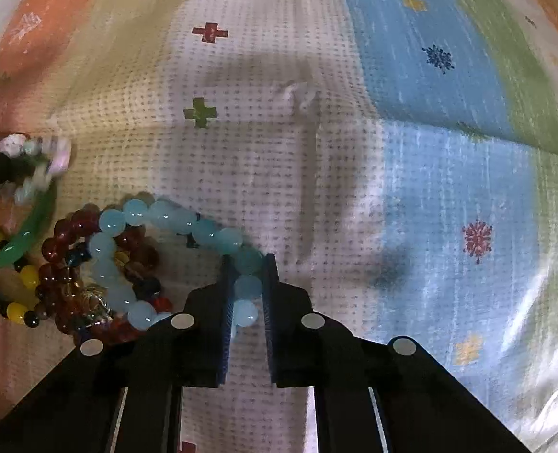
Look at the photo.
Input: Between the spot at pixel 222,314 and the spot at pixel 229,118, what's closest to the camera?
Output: The spot at pixel 222,314
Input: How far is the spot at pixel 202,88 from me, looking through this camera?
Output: Roughly 4.9 in
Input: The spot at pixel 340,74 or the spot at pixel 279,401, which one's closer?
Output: The spot at pixel 279,401
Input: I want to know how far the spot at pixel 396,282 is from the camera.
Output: Roughly 4.8 in
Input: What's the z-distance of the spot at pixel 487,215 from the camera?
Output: Roughly 5.0 in
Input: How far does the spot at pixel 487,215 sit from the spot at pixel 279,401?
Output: Roughly 5.3 in
